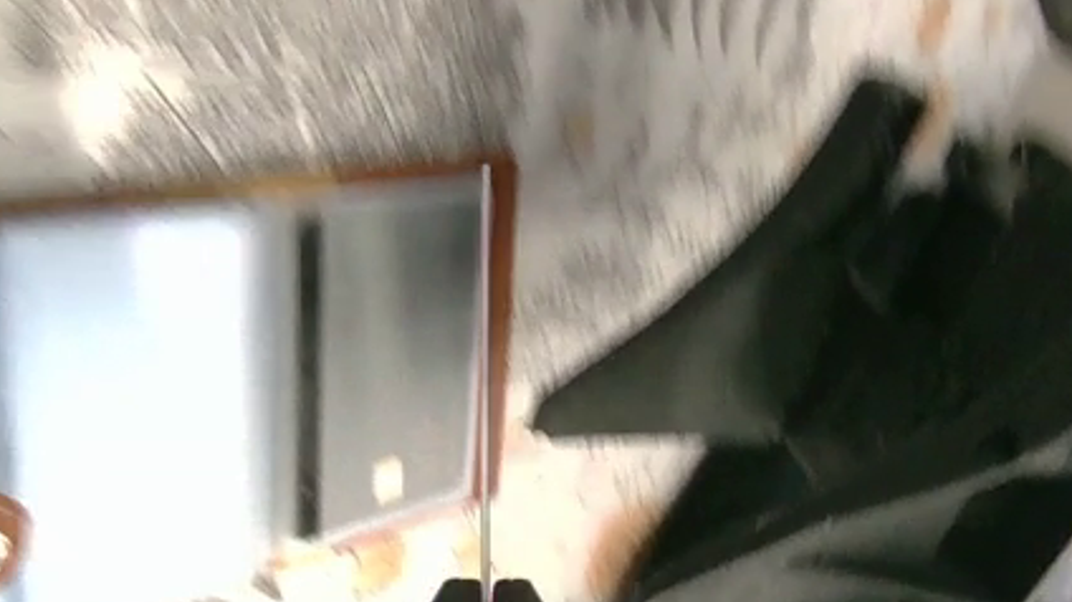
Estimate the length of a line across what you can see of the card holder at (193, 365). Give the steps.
Actual size: about 9.6 cm
Edges: (152, 190), (191, 596)
Apparent size = sqrt((191 - 152)^2 + (596 - 190)^2) = 408 px
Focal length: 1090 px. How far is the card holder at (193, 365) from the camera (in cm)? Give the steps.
Depth = focal length * actual size / apparent size = 1090 * 9.6 / 408 = 25.6 cm
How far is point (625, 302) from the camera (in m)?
0.345
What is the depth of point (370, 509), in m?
0.291
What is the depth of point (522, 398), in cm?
33.1
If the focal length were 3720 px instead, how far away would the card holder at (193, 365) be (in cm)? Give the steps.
Depth = focal length * actual size / apparent size = 3720 * 9.6 / 408 = 87.5 cm
